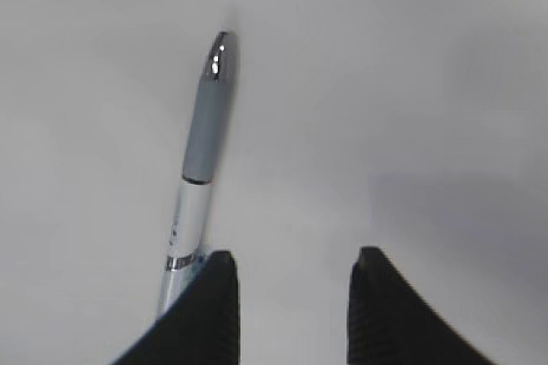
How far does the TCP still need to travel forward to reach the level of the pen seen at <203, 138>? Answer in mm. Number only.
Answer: 89
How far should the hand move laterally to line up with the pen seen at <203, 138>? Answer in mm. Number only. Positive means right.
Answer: -29
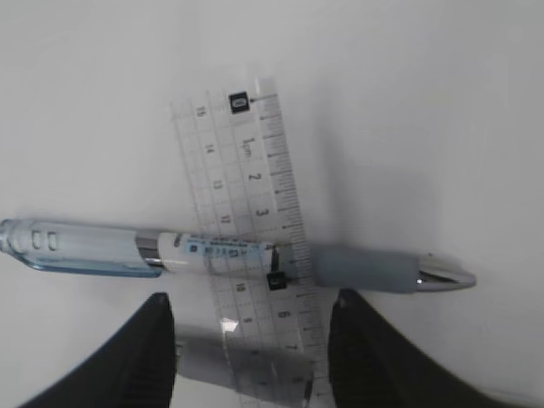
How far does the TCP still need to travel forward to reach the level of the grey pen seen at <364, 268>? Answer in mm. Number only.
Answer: 9
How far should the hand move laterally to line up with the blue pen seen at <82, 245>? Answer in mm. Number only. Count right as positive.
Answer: -49
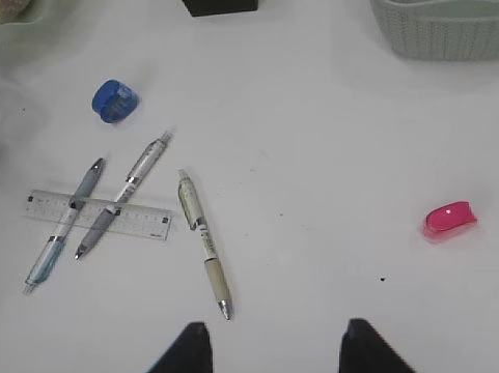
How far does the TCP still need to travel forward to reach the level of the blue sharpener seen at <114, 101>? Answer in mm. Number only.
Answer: 402
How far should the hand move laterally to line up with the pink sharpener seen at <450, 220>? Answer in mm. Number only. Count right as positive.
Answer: 137
